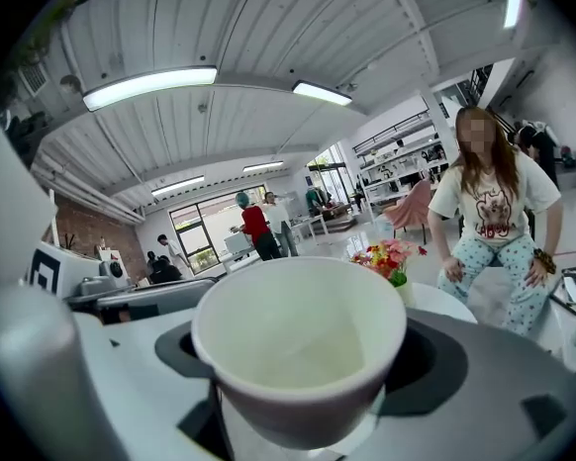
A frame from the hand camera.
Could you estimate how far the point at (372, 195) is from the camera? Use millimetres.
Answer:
3126 mm, roughly.
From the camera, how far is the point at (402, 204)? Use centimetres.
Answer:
Estimated at 167.2 cm.
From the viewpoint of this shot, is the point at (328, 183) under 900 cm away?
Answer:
Yes.
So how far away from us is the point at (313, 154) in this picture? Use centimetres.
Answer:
It's about 457.8 cm away.
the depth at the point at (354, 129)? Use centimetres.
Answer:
Approximately 329.8 cm.
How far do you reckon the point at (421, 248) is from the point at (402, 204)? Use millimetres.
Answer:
It's about 1864 mm.
